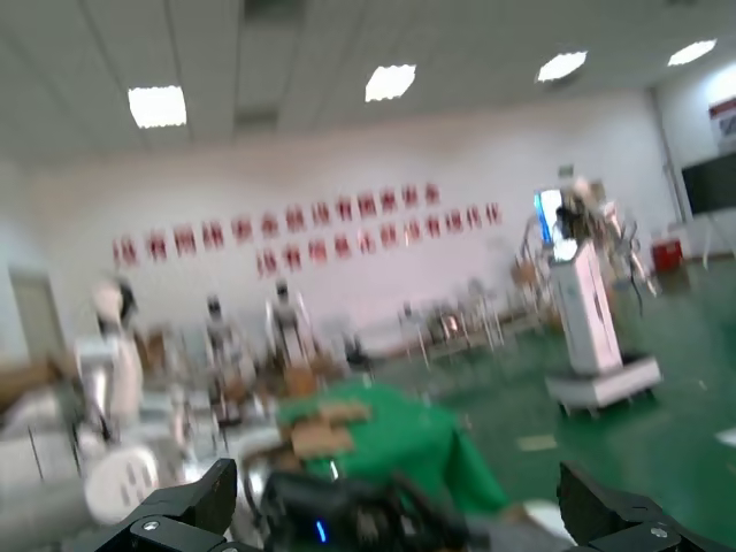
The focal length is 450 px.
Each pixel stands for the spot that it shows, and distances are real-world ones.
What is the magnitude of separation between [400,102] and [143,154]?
352.4 cm

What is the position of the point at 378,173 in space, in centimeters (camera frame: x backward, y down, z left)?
(-670.2, -157.1, -12.6)

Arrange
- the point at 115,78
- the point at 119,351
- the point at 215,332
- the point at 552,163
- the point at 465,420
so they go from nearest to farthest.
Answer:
the point at 119,351
the point at 465,420
the point at 115,78
the point at 215,332
the point at 552,163

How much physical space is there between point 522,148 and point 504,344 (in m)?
3.414

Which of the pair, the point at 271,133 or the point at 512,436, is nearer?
the point at 512,436

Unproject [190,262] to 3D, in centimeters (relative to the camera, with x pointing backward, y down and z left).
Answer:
(-585.4, -21.0, 234.4)

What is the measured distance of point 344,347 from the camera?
582.1 cm

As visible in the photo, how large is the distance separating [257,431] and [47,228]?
5.021 meters

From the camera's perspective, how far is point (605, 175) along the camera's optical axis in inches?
297.55

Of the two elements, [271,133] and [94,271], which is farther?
[271,133]

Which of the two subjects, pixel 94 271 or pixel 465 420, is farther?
pixel 94 271

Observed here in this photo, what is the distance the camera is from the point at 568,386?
3149 mm

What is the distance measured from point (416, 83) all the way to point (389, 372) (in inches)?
147.10

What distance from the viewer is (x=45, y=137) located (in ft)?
16.457

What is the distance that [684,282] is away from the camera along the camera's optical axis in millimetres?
6463

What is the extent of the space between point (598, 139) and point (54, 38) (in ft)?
24.836

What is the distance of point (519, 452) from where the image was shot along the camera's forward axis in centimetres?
284.6

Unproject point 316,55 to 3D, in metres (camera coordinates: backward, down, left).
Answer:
(-4.689, -2.334, 0.561)

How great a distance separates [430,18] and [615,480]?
4.316 meters

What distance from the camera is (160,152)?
5942 millimetres

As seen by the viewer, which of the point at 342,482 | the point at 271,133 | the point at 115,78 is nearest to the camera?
the point at 342,482

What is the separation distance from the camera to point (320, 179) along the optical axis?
6449 mm

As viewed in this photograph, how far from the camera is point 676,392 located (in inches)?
121.98
